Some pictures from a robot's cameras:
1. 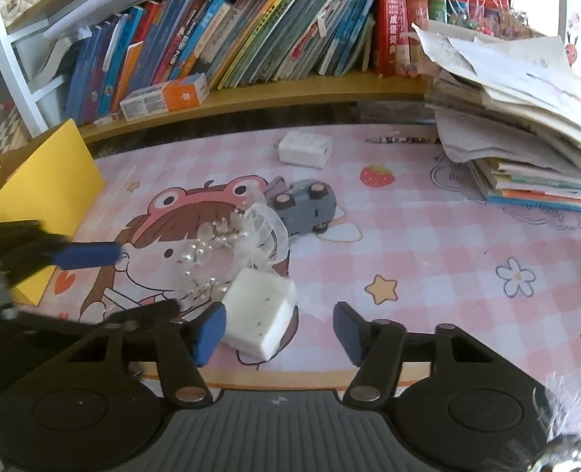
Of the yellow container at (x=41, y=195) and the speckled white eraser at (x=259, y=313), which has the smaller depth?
The speckled white eraser
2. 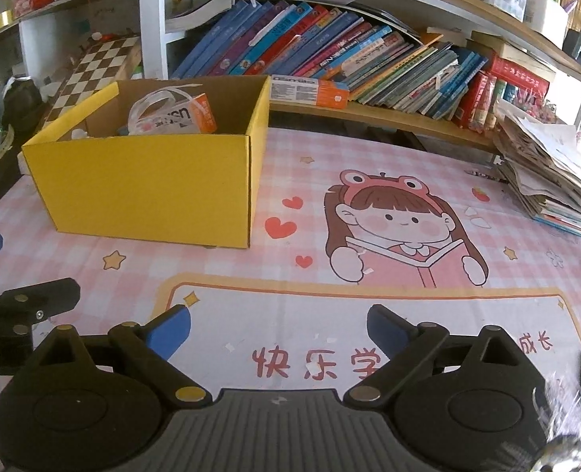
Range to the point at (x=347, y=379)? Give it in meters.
0.205 m
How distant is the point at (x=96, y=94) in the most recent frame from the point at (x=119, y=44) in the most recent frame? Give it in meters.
0.253 m
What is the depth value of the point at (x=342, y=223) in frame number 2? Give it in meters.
0.337 m
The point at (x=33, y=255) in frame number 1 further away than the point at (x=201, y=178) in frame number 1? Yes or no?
No
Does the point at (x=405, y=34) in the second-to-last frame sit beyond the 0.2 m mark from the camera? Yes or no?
Yes
